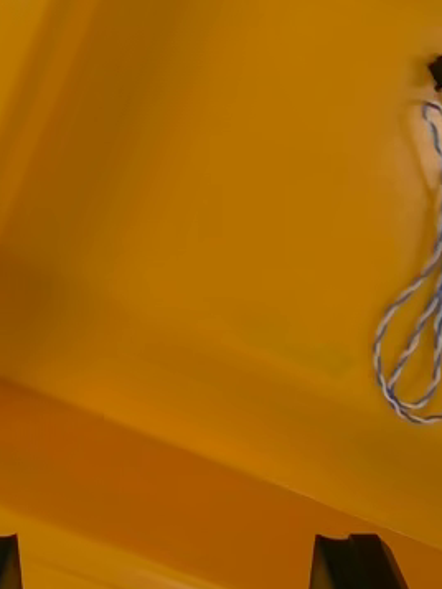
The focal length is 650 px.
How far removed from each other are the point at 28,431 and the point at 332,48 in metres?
0.184

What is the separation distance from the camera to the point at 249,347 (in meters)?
0.274

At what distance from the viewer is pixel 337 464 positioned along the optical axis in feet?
0.981

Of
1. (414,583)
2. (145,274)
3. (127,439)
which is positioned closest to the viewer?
(145,274)

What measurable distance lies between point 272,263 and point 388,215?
0.048 meters

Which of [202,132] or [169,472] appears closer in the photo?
[202,132]

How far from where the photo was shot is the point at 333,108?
0.241m

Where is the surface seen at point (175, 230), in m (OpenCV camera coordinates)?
(-0.018, -0.025, 0.253)

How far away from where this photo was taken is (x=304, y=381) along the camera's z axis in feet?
0.925

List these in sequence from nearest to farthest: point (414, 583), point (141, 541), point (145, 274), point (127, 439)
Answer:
point (141, 541), point (145, 274), point (127, 439), point (414, 583)

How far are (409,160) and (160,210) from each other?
0.097 metres

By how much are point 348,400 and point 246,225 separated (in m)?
0.090

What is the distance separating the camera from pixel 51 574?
22.7 centimetres

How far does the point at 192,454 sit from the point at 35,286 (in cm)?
10.1

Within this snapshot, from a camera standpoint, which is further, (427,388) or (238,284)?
(427,388)

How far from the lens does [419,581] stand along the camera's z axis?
0.303 m

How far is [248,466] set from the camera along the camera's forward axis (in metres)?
0.296

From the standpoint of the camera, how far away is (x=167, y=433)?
286 mm

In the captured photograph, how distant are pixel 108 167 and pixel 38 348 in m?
0.081

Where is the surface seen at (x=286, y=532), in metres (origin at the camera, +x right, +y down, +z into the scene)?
(0.026, 0.097, 0.281)

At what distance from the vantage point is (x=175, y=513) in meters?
0.256

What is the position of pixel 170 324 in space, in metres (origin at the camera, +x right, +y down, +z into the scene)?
(-0.021, 0.012, 0.267)
